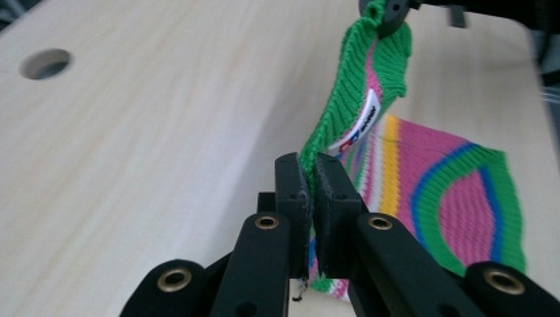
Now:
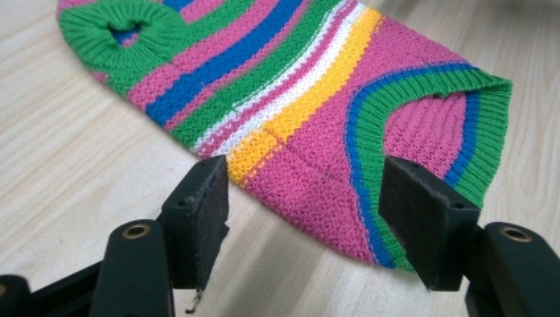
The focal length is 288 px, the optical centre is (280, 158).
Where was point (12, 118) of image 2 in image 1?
[112, 286]
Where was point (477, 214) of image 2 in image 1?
on the gripper
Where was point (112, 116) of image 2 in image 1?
hidden
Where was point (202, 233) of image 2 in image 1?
on the gripper
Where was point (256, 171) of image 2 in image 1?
hidden
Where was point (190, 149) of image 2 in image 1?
hidden
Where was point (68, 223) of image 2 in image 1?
out of view
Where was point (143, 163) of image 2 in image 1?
hidden
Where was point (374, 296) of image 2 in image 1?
out of view
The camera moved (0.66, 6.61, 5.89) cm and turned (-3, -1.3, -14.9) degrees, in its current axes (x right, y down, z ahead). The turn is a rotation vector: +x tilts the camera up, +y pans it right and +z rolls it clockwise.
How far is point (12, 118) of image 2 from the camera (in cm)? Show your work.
In image 1: (112, 286)
Lens distortion: small
Without the rotation = (112, 286) rotated by (3, 1.3, 14.9) degrees = (99, 222)
Parallax in y = 222 − 118 = 104 px
Pixels from centre = 222 − 158 = 64 px
Depth = (focal length × move down − pixels from centre × move ahead) ÷ parallax = (288 × 6.61 − 64 × 5.89) ÷ 104 = (1903.68 − 376.96) ÷ 104 = 1526.72 ÷ 104 = 14.7 cm
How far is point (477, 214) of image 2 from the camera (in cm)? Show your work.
In image 1: it moves with the camera, so can't triangulate
Depth by eye ≈ 6.8 cm
